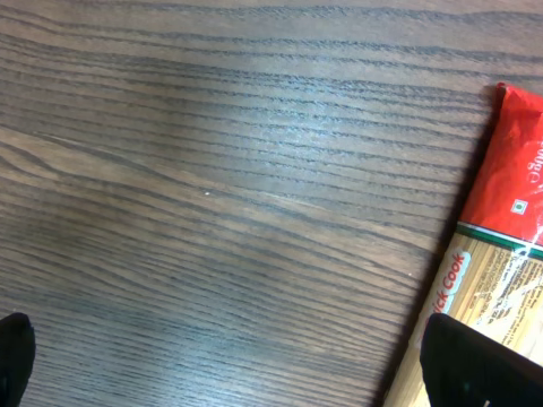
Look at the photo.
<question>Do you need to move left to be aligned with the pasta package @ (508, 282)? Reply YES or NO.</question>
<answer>NO</answer>
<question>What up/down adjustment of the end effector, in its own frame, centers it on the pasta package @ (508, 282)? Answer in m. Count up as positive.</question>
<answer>-0.033</answer>
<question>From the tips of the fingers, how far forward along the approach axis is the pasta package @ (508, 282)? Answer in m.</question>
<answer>0.063</answer>
